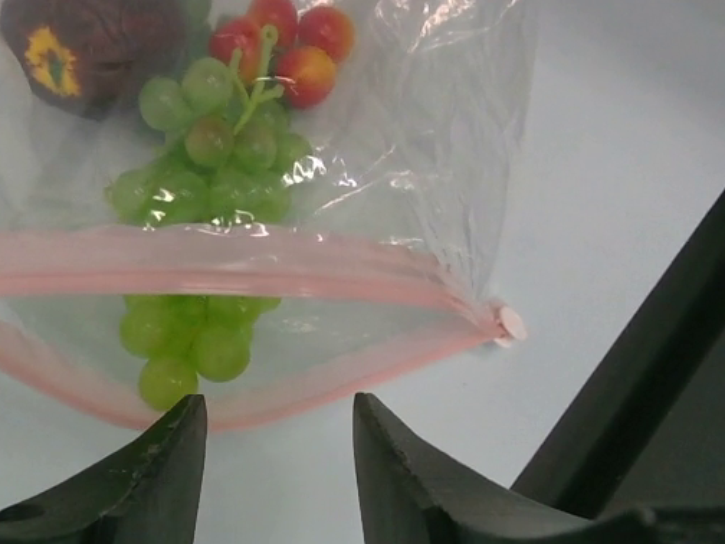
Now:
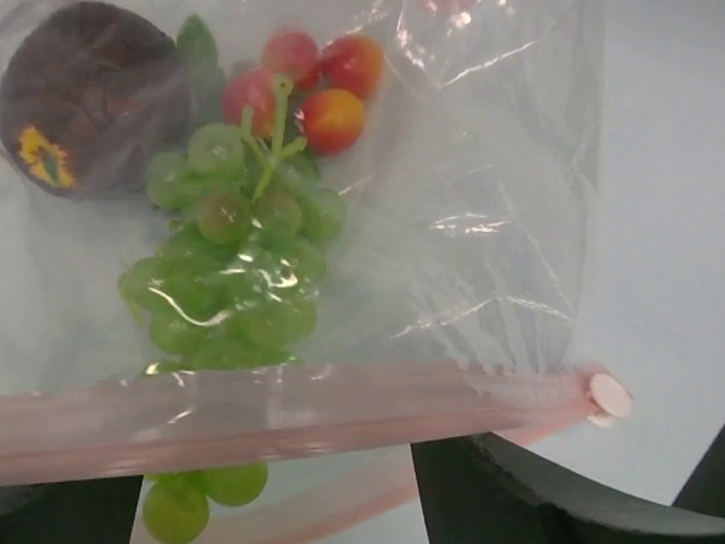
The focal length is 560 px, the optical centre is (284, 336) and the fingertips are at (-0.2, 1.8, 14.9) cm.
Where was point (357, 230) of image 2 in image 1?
[319, 176]
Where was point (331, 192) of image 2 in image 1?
[300, 138]
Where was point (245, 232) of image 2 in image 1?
[225, 159]
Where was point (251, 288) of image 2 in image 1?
[228, 207]
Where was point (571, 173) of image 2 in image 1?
[503, 141]
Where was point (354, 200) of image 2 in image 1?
[318, 150]
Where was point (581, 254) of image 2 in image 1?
[503, 210]
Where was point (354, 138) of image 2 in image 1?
[325, 95]
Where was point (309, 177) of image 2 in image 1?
[282, 124]
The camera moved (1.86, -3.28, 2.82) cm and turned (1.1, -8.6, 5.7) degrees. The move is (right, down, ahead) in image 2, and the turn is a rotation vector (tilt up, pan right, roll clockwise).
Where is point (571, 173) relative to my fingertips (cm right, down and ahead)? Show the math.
Same point in image 1: (503, 141)
Lens distortion: small
With the camera's turn undone = (503, 141) rotated by (-1.1, 8.6, -5.7) degrees = (583, 113)
Disparity in y = 113 − 173 = -60 px
Pixels from centre = 113 − 336 = -223 px
Depth = (focal length × move down − pixels from centre × move ahead) ÷ disparity = (560 × (-3.28) − (-223) × 2.82) ÷ (-60) = (-1836.8 − (-628.86)) ÷ (-60) = -1207.94 ÷ (-60) = 20.1 cm
Right of the camera = (x − centre x) × depth ÷ focal length = (571 − 284) × 20.1 ÷ 560 = 10.3 cm
Down from the camera = (y − centre y) × depth ÷ focal length = (173 − 336) × 20.1 ÷ 560 = -5.9 cm
From the fingertips = (right, down, depth) − fingertips = (10.3, -5.9, 20.1) − (-0.2, 1.8, 14.9) = (10.5, -7.7, 5.2) cm
If I closed now, would that point be between the fingertips? no
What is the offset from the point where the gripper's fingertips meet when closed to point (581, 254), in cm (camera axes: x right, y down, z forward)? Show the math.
Same point in image 1: (503, 210)
Lens distortion: small
With the camera's turn undone = (503, 210) rotated by (-1.1, 8.6, -5.7) degrees = (591, 186)
Disparity in y = 186 − 254 = -68 px
Pixels from centre = 186 − 336 = -150 px
Depth = (focal length × move down − pixels from centre × move ahead) ÷ disparity = (560 × (-3.28) − (-150) × 2.82) ÷ (-68) = (-1836.8 − (-423)) ÷ (-68) = -1413.8 ÷ (-68) = 20.8 cm
Right of the camera = (x − centre x) × depth ÷ focal length = (581 − 284) × 20.8 ÷ 560 = 11.0 cm
Down from the camera = (y − centre y) × depth ÷ focal length = (254 − 336) × 20.8 ÷ 560 = -3.0 cm
From the fingertips = (right, down, depth) − fingertips = (11.0, -3.0, 20.8) − (-0.2, 1.8, 14.9) = (11.2, -4.8, 5.9) cm
If I closed now, would that point be between the fingertips? no
